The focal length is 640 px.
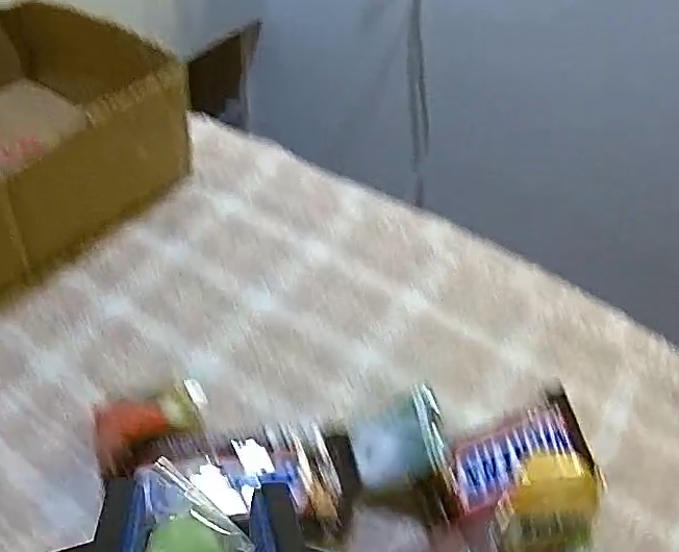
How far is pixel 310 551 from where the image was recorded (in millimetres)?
96

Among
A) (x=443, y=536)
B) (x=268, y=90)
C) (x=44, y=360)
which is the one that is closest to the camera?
(x=443, y=536)

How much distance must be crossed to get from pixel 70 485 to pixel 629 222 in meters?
0.635

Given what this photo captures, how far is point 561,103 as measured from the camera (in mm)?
628

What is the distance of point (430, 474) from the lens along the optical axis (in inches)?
7.68

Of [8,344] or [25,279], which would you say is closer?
[8,344]

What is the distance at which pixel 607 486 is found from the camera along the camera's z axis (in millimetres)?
221

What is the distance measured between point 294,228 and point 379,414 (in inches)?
4.01

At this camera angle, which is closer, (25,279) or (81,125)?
(81,125)

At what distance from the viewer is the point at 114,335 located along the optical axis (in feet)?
0.791

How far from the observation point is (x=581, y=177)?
662 mm

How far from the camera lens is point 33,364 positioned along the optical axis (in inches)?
8.94

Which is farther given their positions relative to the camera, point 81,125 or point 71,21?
point 71,21

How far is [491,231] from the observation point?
2.521 ft

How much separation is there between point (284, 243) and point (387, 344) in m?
0.069

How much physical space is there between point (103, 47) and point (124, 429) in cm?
21.8

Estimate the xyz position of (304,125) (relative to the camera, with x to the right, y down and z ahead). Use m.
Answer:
(-0.041, -0.197, 0.828)

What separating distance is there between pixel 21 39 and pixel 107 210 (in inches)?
6.58

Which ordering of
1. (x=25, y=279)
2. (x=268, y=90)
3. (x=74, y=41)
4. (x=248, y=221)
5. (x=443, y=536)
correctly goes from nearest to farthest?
(x=443, y=536) < (x=25, y=279) < (x=248, y=221) < (x=74, y=41) < (x=268, y=90)

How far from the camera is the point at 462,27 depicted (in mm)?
638

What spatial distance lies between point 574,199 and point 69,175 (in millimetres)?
577

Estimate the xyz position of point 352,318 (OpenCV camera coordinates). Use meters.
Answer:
(0.005, 0.017, 0.263)

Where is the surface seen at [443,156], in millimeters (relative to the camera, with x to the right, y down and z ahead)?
(125, -140, 744)
